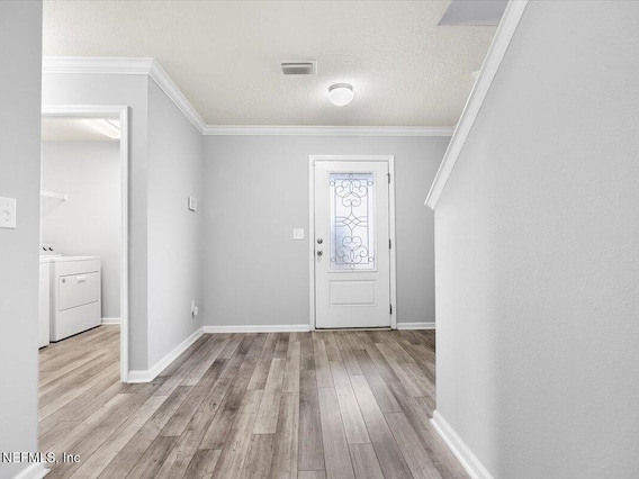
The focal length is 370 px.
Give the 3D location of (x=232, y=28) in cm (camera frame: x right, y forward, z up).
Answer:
(-56, 239, 135)

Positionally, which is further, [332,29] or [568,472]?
[332,29]

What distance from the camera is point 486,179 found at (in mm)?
1448

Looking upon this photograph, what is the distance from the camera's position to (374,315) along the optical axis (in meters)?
4.39

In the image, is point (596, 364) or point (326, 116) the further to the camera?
point (326, 116)

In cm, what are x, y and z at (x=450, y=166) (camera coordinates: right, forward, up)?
(61, 176, 34)

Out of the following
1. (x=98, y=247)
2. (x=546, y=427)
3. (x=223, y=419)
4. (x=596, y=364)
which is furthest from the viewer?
(x=98, y=247)

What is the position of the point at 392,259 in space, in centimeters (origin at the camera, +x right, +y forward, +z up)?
(85, 441, -23)

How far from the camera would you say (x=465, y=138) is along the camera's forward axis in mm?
1616

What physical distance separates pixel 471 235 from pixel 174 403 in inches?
78.3

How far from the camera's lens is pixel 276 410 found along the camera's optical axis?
2.18m

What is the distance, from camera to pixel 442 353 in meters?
1.95

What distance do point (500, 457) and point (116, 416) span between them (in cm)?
198

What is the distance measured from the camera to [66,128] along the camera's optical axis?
4430mm

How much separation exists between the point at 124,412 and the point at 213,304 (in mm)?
2091

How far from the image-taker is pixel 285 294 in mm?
4329

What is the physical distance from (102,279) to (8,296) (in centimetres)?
386

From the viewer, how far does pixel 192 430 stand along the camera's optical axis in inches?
77.0

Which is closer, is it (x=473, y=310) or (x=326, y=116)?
(x=473, y=310)

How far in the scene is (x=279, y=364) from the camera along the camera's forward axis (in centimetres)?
306

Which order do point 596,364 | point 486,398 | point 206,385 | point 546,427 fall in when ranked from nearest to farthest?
1. point 596,364
2. point 546,427
3. point 486,398
4. point 206,385

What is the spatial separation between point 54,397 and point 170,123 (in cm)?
224

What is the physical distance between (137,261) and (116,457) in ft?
4.59
